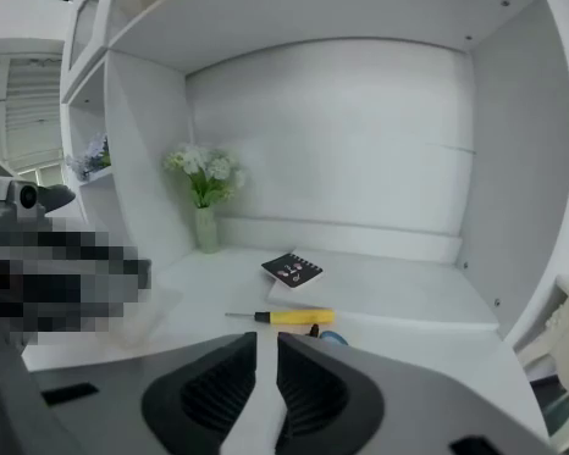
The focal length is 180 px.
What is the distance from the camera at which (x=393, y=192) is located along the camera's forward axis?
1.254ft

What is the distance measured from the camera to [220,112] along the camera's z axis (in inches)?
16.81

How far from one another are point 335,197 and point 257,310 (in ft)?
0.979

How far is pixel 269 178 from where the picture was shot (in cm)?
45.3

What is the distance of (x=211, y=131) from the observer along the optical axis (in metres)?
0.450

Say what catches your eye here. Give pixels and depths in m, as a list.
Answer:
- notebook [293, 270]: 0.345 m
- screwdriver [296, 318]: 0.240 m

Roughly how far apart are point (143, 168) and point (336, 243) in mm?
467

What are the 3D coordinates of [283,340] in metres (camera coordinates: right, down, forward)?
(0.001, 0.063, 0.092)

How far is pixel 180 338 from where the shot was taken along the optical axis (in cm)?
21.0

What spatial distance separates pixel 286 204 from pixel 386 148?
260 millimetres

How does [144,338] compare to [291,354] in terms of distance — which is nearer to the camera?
[291,354]

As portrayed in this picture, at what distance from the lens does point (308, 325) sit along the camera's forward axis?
0.241 metres

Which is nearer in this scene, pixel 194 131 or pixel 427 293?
pixel 427 293

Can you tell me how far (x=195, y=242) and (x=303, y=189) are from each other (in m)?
0.337

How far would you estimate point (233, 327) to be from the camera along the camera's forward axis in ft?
0.778

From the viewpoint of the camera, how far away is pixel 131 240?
1.021ft

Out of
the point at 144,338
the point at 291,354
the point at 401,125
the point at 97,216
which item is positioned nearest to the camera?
the point at 291,354

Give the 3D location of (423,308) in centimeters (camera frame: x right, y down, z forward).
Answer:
(22.2, 12.2, 24.3)
